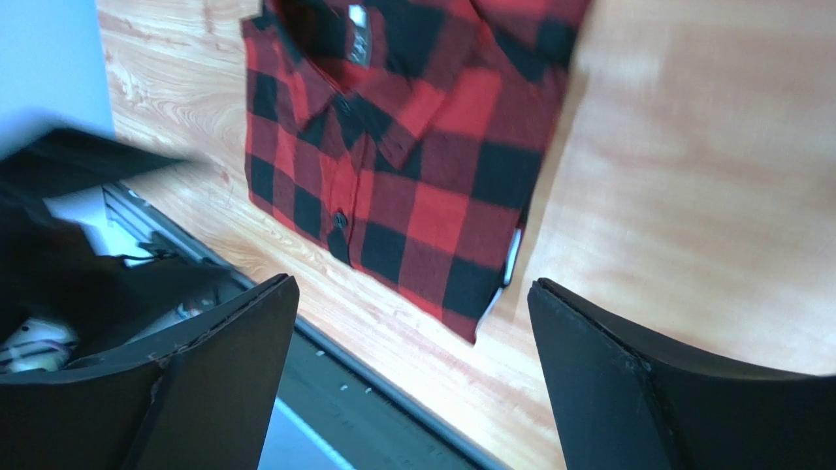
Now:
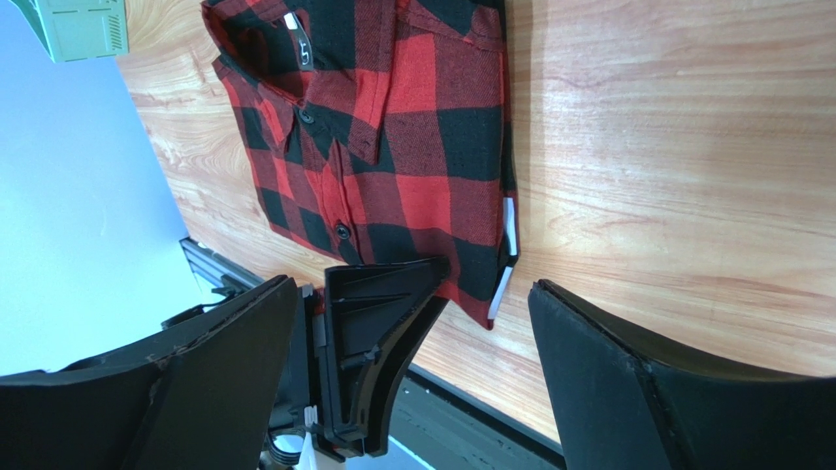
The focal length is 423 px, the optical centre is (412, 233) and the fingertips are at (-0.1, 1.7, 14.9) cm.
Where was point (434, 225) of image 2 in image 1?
[439, 238]
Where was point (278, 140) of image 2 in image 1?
[298, 117]
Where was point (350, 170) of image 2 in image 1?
[371, 166]
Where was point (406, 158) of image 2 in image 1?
[435, 171]
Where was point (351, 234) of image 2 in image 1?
[348, 225]
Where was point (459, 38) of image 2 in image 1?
[524, 84]
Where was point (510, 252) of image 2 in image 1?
[504, 278]
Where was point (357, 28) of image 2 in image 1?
[435, 46]
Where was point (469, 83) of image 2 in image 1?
[521, 124]
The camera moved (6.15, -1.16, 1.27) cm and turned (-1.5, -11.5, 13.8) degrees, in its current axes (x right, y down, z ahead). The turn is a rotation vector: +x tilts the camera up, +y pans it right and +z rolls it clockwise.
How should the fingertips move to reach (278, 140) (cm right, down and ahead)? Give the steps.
In image 1: (298, 117)
Lens distortion: small
Without the rotation = (298, 117) rotated by (1.5, 11.5, -13.8) degrees = (360, 129)
Parallax in x = 360 − 278 = 82 px
Pixels from centre = 360 − 412 = -52 px
Depth = (focal length × move right − pixels from centre × move ahead) / parallax = (423 × 6.15 − (-52) × 1.27) / 82 = (2601.45 − (-66.04)) / 82 = 2667.49 / 82 = 32.5 cm
Right of the camera = (x − centre x) × depth / focal length = (278 − 412) × 32.5 / 423 = -10.3 cm
Down from the camera = (y − centre y) × depth / focal length = (140 − 233) × 32.5 / 423 = -7.1 cm
Offset = (right, down, depth) − fingertips = (-10.3, -7.1, 32.5) − (-0.1, 1.7, 14.9) = (-10.2, -8.8, 17.6) cm
Between the fingers? no
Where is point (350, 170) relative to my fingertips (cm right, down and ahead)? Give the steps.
In image 1: (371, 166)
Lens distortion: small
Without the rotation = (371, 166) rotated by (1.5, 11.5, -13.8) degrees = (439, 156)
Parallax in x = 439 − 350 = 89 px
Pixels from centre = 439 − 412 = 27 px
Depth = (focal length × move right − pixels from centre × move ahead) / parallax = (423 × 6.15 − 27 × 1.27) / 89 = (2601.45 − 34.29) / 89 = 2567.16 / 89 = 28.8 cm
Right of the camera = (x − centre x) × depth / focal length = (350 − 412) × 28.8 / 423 = -4.2 cm
Down from the camera = (y − centre y) × depth / focal length = (170 − 233) × 28.8 / 423 = -4.3 cm
Offset = (right, down, depth) − fingertips = (-4.2, -4.3, 28.8) − (-0.1, 1.7, 14.9) = (-4.1, -6.0, 13.9) cm
Between the fingers? no
